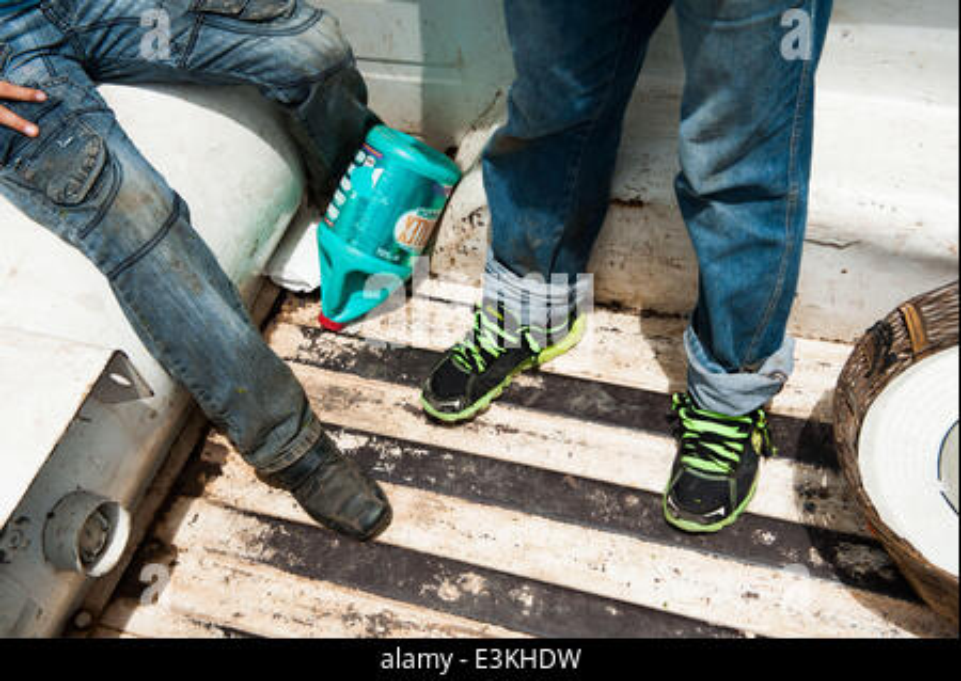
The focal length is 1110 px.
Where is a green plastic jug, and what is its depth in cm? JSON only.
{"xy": [381, 223], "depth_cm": 163.1}
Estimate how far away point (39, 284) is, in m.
1.378
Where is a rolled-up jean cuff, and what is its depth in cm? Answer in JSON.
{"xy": [537, 293], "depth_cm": 153.6}
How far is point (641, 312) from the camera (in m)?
1.690
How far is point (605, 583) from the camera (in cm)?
145.7
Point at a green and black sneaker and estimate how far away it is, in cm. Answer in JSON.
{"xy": [492, 361], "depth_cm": 160.5}
